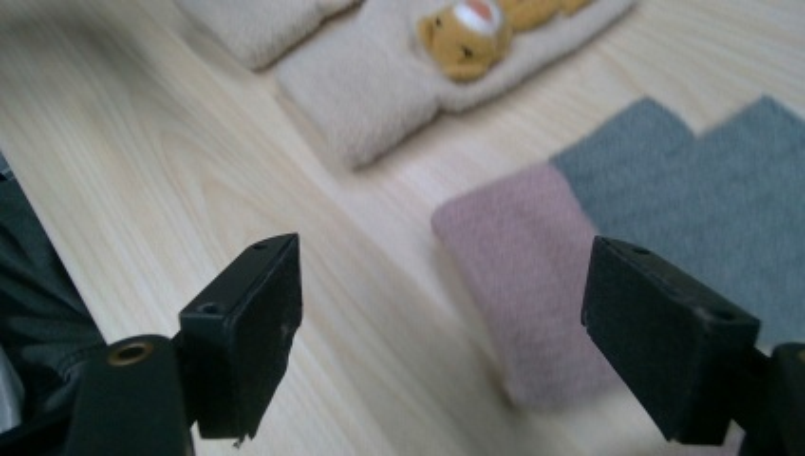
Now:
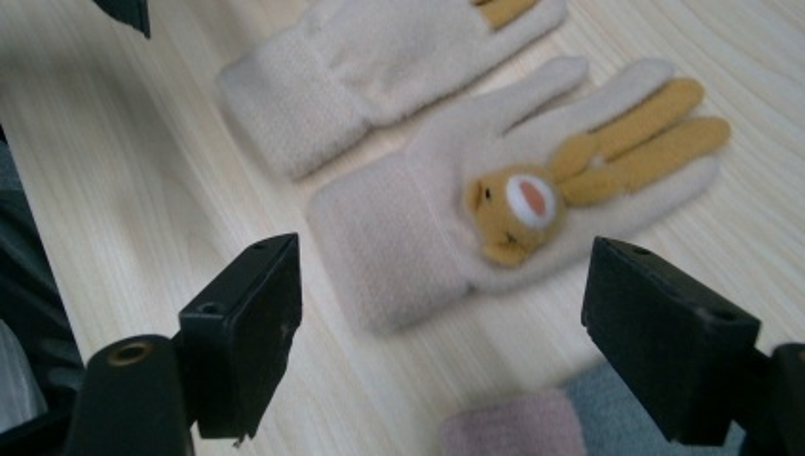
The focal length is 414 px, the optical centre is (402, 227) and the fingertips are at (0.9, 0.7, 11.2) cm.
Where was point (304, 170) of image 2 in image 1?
[267, 54]
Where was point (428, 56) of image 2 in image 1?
out of view
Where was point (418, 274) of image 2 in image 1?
[386, 99]
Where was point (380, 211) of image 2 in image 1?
[343, 62]
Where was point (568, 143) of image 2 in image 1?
out of view
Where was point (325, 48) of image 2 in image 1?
out of view
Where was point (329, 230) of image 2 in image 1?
[297, 85]
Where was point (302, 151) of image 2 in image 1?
[262, 33]
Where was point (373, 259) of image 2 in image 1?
[342, 95]
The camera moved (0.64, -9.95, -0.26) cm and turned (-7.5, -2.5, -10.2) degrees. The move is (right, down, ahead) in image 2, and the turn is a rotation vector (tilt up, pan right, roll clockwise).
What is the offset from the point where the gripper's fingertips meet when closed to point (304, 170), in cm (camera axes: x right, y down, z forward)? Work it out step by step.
Match in image 1: (267, 54)
Lens distortion: small
Corrected for the turn = (267, 54) rotated by (7.5, 2.5, 10.2) degrees = (317, -32)
Parallax in y = -32 - 170 = -202 px
Pixels from centre = -32 - 227 = -259 px
Depth = (focal length * move down - pixels from centre * move ahead) / parallax = (414 * (-9.95) - (-259) * (-0.26)) / (-202) = (-4119.3 - 67.34) / (-202) = -4186.64 / (-202) = 20.7 cm
Right of the camera = (x - centre x) * depth / focal length = (304 - 402) * 20.7 / 414 = -4.9 cm
Down from the camera = (y - centre y) * depth / focal length = (170 - 227) * 20.7 / 414 = -2.8 cm
From the fingertips = (right, down, depth) - fingertips = (-4.9, -2.8, 20.7) - (0.9, 0.7, 11.2) = (-5.8, -3.5, 9.5) cm
Is that point where the fingertips would close? no
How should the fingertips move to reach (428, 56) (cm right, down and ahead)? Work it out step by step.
Match in image 1: out of view, so can't triangulate
Depth ≈ 21.4 cm
Right of the camera = (x - centre x) * depth / focal length = (428 - 402) * 21.4 / 414 = 1.3 cm
Down from the camera = (y - centre y) * depth / focal length = (56 - 227) * 21.4 / 414 = -8.8 cm
From the fingertips = (right, down, depth) - fingertips = (1.3, -8.8, 21.4) - (0.9, 0.7, 11.2) = (0.4, -9.5, 10.2) cm
Is that point where the fingertips would close? no
